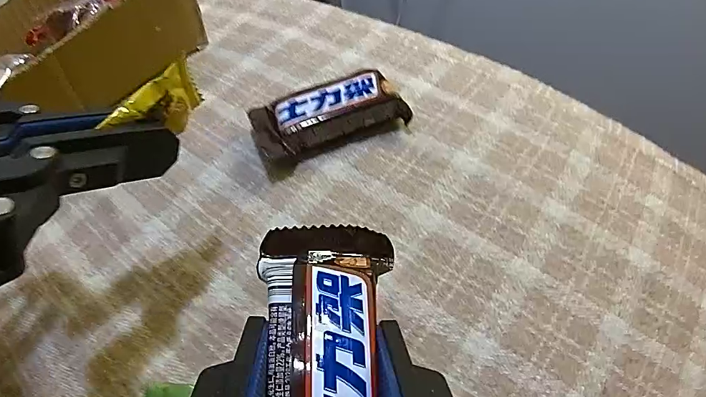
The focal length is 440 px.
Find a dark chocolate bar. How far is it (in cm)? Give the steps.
Location: (303, 122)
Opposite edges: (253, 139), (396, 93)
Span in pixels = sqrt((396 - 253)**2 + (139 - 93)**2) = 150 px
Actual span ~ 7.3 cm
Distance from the camera = focal length * actual span / span in pixels = 440 * 7.3 / 150 = 21.4 cm
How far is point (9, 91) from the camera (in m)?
0.192
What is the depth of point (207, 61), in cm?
27.3
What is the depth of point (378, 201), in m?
0.197
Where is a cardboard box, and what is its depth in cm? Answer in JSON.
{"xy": [152, 28], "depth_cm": 24.4}
